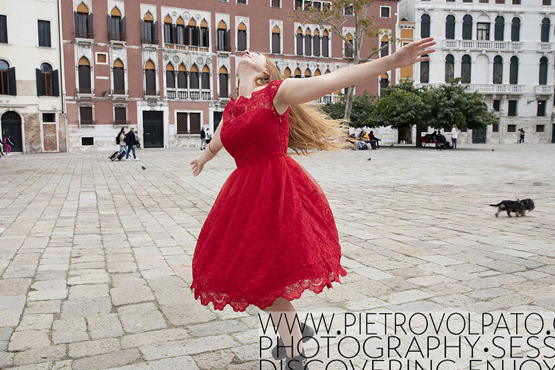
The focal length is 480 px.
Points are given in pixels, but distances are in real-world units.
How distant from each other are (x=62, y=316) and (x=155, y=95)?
33.6 metres

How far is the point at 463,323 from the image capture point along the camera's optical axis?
2.99m

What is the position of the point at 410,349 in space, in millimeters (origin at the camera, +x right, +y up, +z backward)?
(731, -902, -2645)

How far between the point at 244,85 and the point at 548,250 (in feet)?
12.6

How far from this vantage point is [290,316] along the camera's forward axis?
2162 mm

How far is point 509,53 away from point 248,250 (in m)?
48.6

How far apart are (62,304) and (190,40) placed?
3540cm

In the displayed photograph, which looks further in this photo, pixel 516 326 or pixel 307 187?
pixel 516 326

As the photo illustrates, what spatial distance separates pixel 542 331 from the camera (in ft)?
9.35

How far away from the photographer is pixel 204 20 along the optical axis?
3678 centimetres

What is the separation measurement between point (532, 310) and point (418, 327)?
32.5 inches

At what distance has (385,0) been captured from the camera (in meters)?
42.2

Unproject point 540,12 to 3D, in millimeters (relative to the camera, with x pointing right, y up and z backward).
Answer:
(23377, 15384, -43867)

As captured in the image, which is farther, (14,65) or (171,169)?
(14,65)

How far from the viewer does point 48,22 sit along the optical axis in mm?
30743

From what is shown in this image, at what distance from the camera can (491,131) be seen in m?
44.0

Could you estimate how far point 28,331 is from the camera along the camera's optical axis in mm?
2909

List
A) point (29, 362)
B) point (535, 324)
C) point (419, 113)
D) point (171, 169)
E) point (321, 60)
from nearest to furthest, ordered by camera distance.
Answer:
point (29, 362) < point (535, 324) < point (171, 169) < point (419, 113) < point (321, 60)

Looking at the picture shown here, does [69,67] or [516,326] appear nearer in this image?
[516,326]

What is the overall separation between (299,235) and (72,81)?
111 feet

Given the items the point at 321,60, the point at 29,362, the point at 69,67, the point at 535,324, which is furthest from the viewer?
the point at 321,60

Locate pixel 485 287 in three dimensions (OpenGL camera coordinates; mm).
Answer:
(1562, -774, -3650)

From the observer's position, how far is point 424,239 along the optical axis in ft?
17.6
